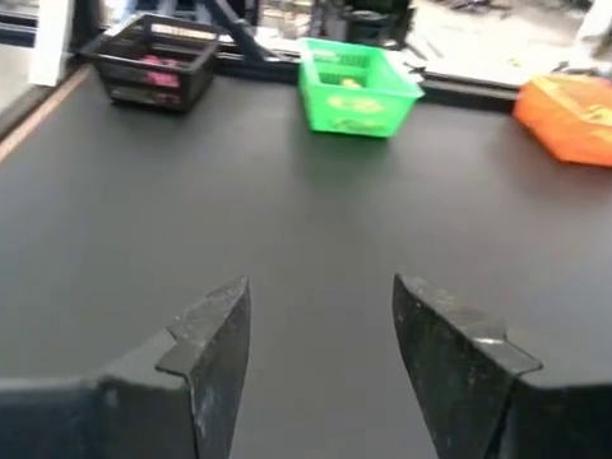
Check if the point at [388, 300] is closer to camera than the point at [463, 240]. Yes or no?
yes

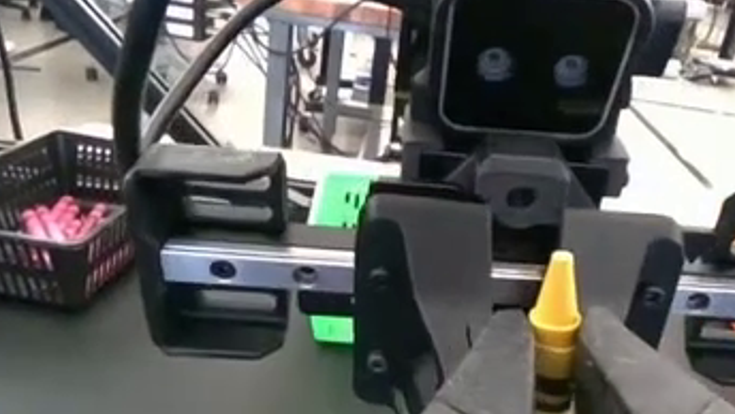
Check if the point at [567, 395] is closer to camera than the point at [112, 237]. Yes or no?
yes

